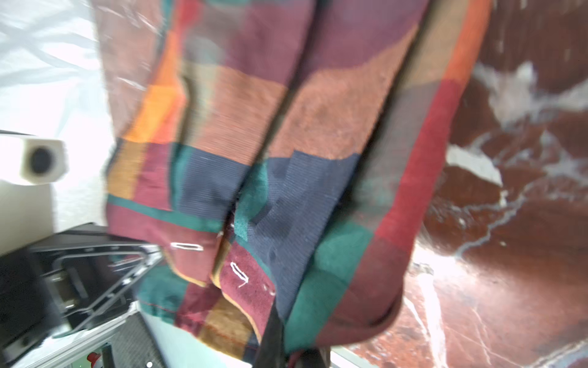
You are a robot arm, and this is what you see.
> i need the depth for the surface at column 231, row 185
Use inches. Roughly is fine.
6 inches
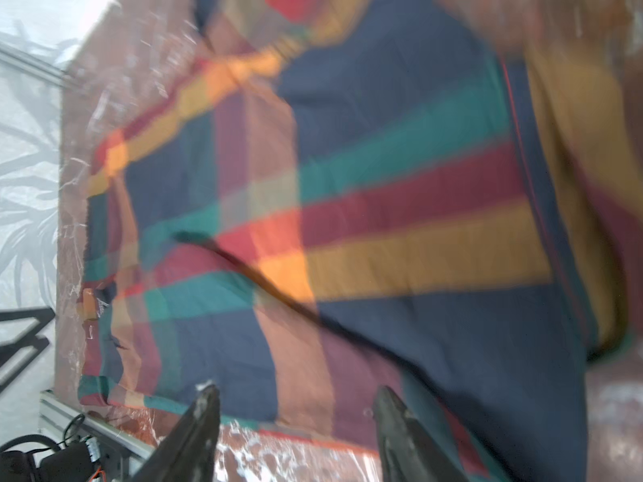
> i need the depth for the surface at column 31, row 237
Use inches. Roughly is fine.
22 inches
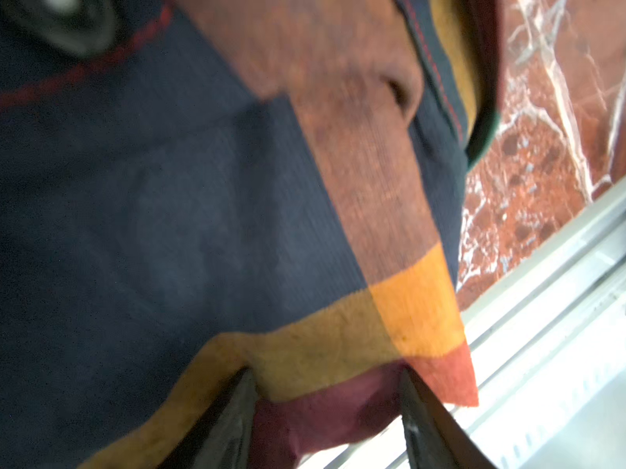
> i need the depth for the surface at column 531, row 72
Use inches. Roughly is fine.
4 inches
